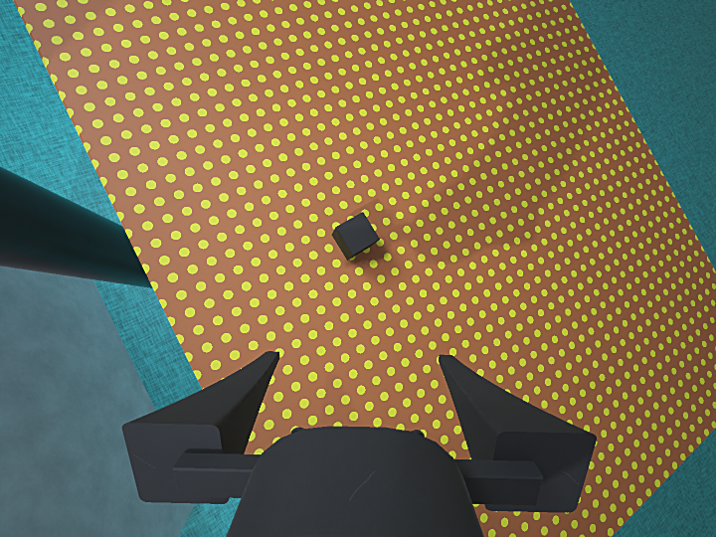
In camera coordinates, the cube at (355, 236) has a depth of 228 mm.
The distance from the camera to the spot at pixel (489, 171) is 297 mm.
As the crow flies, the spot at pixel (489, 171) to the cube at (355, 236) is 171 mm.
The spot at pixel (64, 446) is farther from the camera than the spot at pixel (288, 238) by 250 mm.
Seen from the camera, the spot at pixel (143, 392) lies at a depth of 767 mm.
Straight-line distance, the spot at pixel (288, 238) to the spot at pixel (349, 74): 172 mm.
